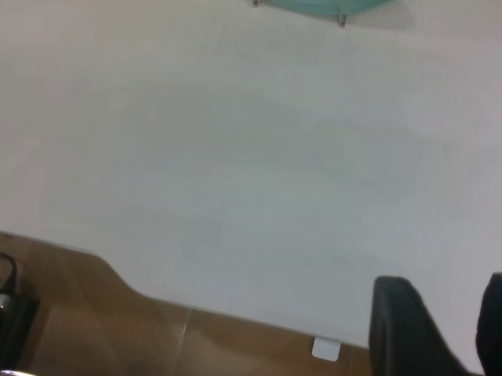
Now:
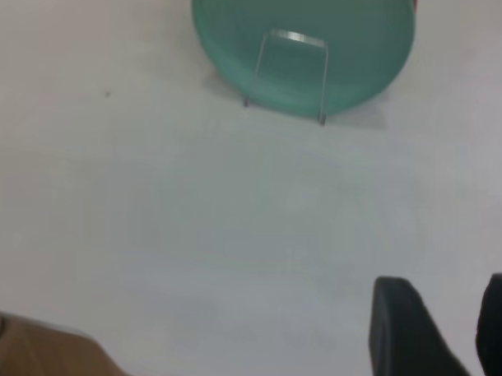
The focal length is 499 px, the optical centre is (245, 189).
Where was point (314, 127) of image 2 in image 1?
[333, 30]
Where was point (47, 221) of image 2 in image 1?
[45, 137]
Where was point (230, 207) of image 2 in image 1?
[239, 123]
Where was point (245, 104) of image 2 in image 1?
[255, 3]
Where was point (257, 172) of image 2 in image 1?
[268, 83]
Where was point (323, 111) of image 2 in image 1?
[343, 12]
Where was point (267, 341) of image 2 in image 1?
[275, 262]
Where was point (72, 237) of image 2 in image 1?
[73, 154]
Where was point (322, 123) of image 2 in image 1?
[341, 25]
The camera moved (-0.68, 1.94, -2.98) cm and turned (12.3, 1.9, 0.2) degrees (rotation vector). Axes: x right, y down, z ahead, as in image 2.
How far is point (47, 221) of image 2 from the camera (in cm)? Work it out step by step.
Match in image 1: (45, 137)
Lens distortion: small
Without the rotation = (45, 137) rotated by (-12.3, -1.9, -0.2) degrees = (25, 245)
Disparity in y = 245 - 221 = 24 px
Pixels from centre = 245 - 189 = 56 px
Depth = (focal length × move down - pixels from centre × move ahead) / disparity = (499 × 1.94 - 56 × (-2.98)) / 24 = (968.06 - (-166.88)) / 24 = 1134.94 / 24 = 47.3 cm
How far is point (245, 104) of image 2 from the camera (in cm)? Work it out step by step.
Match in image 1: (255, 3)
Lens distortion: small
Without the rotation = (255, 3) rotated by (-12.3, -1.9, -0.2) degrees = (238, 118)
Disparity in y = 118 - 104 = 14 px
Pixels from centre = 118 - 189 = -71 px
Depth = (focal length × move down - pixels from centre × move ahead) / disparity = (499 × 1.94 - (-71) × (-2.98)) / 14 = (968.06 - 211.58) / 14 = 756.48 / 14 = 54.0 cm
